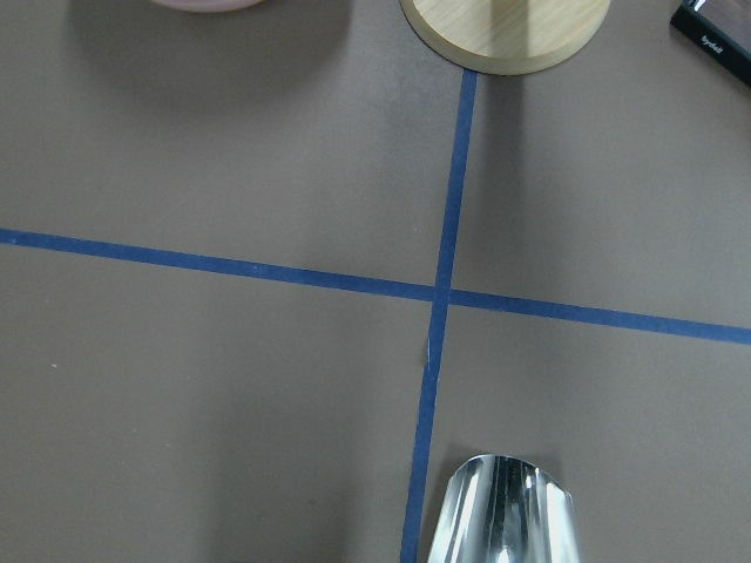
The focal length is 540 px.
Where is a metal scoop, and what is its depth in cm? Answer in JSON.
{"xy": [507, 513], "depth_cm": 32.1}
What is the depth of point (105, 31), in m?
0.388
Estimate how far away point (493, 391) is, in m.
0.346
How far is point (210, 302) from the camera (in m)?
0.357
